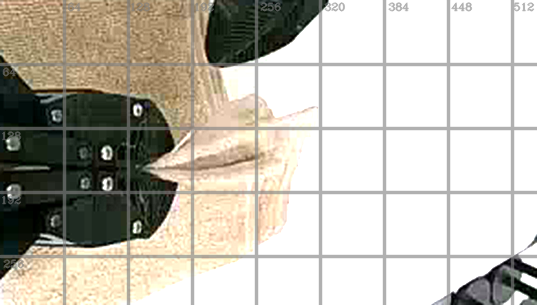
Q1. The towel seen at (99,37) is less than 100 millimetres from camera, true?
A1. no

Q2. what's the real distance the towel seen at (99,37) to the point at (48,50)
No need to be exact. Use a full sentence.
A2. Going straight from the towel seen at (99,37) to the point at (48,50) covers 31 millimetres.

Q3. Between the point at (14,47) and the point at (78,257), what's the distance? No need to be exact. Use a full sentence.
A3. Measured point to point, the point at (14,47) and the point at (78,257) are 139 millimetres apart.

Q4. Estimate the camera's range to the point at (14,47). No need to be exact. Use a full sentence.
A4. Seen from the camera, the point at (14,47) lies at a depth of 254 millimetres.

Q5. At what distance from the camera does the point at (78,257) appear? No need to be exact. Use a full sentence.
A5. Looking through the camera, the point at (78,257) is about 283 millimetres away.

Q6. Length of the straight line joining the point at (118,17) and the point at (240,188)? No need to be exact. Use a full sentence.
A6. The point at (118,17) and the point at (240,188) are 144 millimetres apart.

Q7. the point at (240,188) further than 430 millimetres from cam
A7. no

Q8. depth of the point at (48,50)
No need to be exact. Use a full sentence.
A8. Relative to the camera, the point at (48,50) sits at a depth of 262 millimetres.

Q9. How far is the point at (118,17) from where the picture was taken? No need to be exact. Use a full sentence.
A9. The estimated depth of the point at (118,17) from the camera is 274 millimetres.

